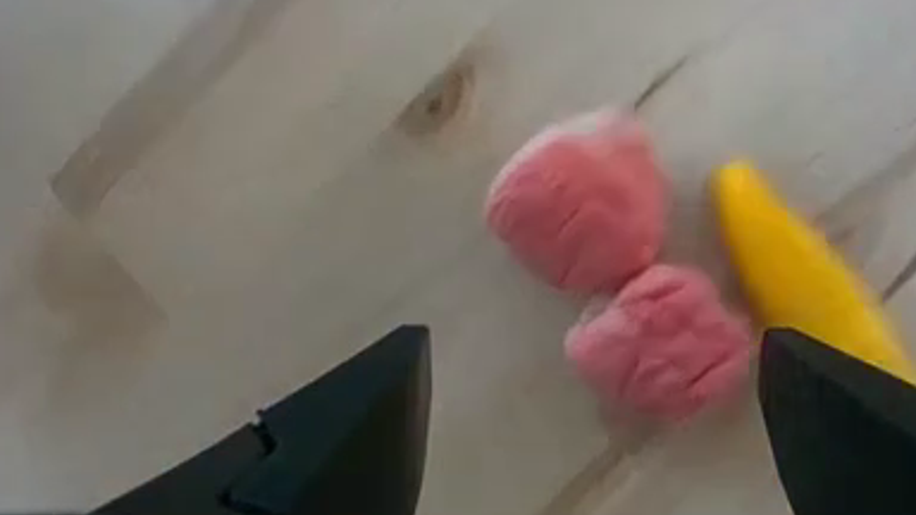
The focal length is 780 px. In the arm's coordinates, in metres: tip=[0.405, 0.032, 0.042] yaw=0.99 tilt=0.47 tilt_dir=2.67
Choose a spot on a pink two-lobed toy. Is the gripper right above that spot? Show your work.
Pink two-lobed toy: pixel (619, 275)
Where the gripper would land: (595, 354)
Gap right in the picture ≈ 0.003 m
Gap up in the picture ≈ 0.013 m
Picture right, in the arm's axes = (cos(yaw), sin(yaw)) = (cos(0.99), sin(0.99)) = (0.549, 0.836)
Picture up, in the arm's axes = (-sin(yaw), cos(yaw)) = (-0.836, 0.549)
Move = gap right × picture right + gap up × picture up = 0.003 × (0.549, 0.836) + 0.013 × (-0.836, 0.549) = (-0.009, 0.010) m
New position = tip + move = (0.405, 0.032) + (-0.009, 0.010) = (0.396, 0.042) m
Distance to move = √((-0.009)² + 0.010²) = 0.013 m
Lined up (within 0.02 m)? 0.013 < 0.02, so yes
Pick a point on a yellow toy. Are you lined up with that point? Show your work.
Yellow toy: pixel (805, 272)
Where the gripper would land: (595, 354)
Gap right in the picture ≈ 0.035 m
Gap up in the picture ≈ 0.014 m
Picture right, in the arm's axes = (cos(yaw), sin(yaw)) = (cos(0.99), sin(0.99)) = (0.549, 0.836)
Picture up, in the arm's axes = (-sin(yaw), cos(yaw)) = (-0.836, 0.549)
Move = gap right × picture right + gap up × picture up = 0.035 × (0.549, 0.836) + 0.014 × (-0.836, 0.549) = (0.008, 0.037) m
New position = tip + move = (0.405, 0.032) + (0.008, 0.037) = (0.413, 0.069) m
Distance to move = √(0.008² + 0.037²) = 0.038 m
Lined up (within 0.02 m)? 0.038 ≥ 0.02, so no
